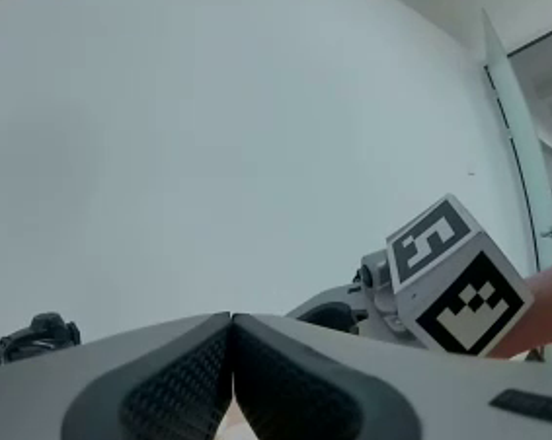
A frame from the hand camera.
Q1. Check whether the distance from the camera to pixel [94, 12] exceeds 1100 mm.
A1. no

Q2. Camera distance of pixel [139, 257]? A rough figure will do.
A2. ~599 mm

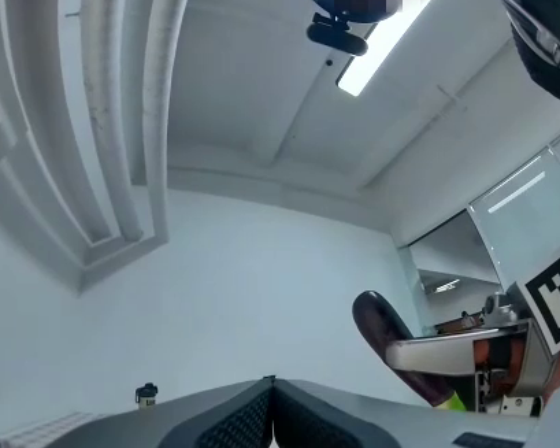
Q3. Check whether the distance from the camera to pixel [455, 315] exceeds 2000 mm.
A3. yes

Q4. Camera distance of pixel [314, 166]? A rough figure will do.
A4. ~2973 mm

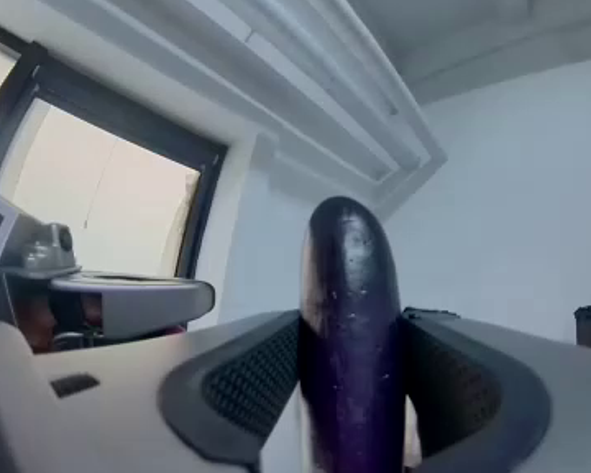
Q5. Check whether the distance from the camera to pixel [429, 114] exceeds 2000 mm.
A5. no

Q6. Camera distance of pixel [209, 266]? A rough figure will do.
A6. ~1002 mm

